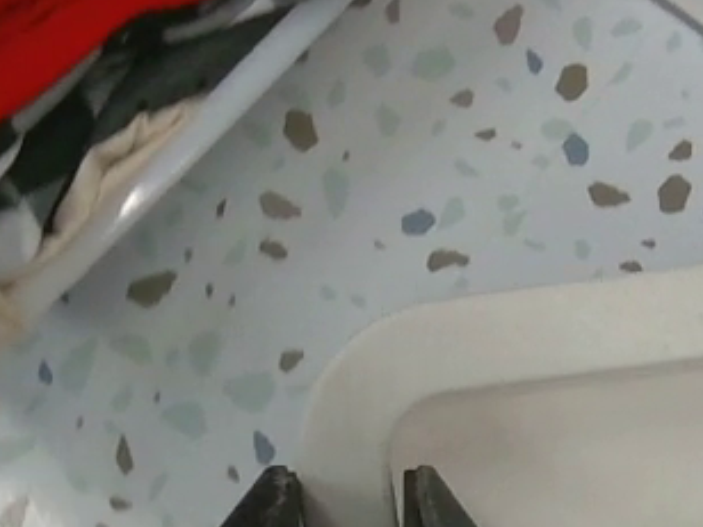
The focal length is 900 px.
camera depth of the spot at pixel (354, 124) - 43.4cm
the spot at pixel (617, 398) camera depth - 16.5cm
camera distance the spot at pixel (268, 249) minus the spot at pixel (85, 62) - 12.2cm
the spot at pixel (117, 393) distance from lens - 41.6cm
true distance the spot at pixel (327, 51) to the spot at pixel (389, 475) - 32.5cm
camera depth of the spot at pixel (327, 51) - 44.1cm
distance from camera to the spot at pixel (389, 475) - 14.6cm
